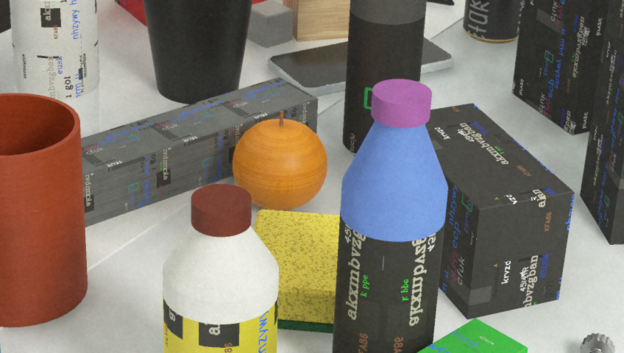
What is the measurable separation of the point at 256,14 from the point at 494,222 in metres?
0.420

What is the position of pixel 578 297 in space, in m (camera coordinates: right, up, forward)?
(0.165, -0.075, 0.865)

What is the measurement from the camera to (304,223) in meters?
0.873

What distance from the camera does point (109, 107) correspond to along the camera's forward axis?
1.064 meters

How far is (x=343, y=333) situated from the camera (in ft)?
2.480

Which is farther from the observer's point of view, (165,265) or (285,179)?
(285,179)

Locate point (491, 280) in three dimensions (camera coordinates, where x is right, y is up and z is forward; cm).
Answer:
(10.7, -6.2, 83.1)

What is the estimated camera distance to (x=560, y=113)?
41.89 inches

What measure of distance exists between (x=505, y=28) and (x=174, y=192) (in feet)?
1.255

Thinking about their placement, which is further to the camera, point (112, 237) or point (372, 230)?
point (112, 237)

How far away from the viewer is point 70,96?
98.4cm

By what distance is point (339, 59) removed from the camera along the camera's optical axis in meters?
1.138

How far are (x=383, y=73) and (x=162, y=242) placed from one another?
0.647ft

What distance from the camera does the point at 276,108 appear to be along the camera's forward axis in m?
0.985

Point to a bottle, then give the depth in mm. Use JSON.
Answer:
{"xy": [391, 229], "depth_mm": 709}

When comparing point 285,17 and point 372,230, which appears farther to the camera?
point 285,17

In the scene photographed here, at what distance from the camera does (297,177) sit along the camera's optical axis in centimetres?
91.0

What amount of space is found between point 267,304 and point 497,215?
17.5 centimetres
